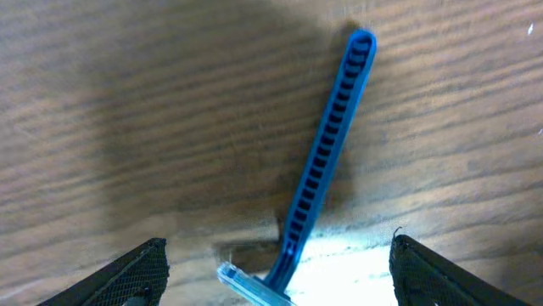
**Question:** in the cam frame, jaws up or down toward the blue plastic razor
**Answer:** down

